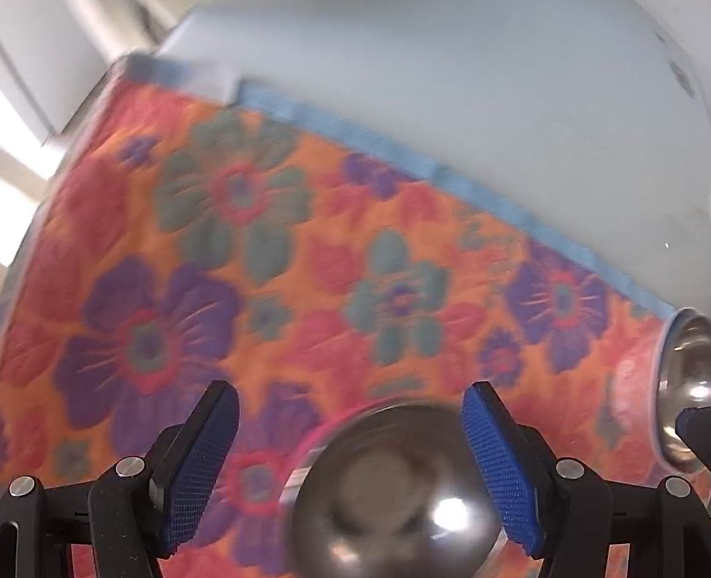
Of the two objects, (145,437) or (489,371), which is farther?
(489,371)

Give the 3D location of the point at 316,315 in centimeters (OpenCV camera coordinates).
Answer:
(-2.2, 1.5, 22.8)

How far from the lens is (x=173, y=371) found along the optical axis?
20.0 centimetres

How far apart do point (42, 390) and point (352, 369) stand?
185 millimetres

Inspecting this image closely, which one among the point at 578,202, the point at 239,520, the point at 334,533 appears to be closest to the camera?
the point at 334,533

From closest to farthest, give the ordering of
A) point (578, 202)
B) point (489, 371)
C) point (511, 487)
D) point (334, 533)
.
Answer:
point (511, 487) → point (334, 533) → point (489, 371) → point (578, 202)

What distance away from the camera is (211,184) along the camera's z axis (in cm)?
22.2

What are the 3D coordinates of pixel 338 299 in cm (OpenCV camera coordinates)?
(-1.0, 0.6, 23.3)

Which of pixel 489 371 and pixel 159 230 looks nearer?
pixel 159 230

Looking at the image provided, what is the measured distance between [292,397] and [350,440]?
0.199 ft

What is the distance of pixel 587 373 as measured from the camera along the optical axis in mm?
279

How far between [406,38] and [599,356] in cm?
31.3

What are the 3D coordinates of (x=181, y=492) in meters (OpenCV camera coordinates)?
(-0.036, 0.042, 0.070)

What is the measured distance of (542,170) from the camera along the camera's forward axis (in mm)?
308

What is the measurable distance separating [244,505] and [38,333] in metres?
0.154

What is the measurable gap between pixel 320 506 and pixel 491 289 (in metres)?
0.179

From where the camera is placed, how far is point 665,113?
42.6 centimetres

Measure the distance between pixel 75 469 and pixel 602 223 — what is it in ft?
1.475

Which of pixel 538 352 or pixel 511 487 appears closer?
pixel 511 487

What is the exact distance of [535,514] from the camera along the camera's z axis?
2.55 inches

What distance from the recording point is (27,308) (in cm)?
17.6

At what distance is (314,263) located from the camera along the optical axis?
0.762 feet

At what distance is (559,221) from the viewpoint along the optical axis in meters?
0.302
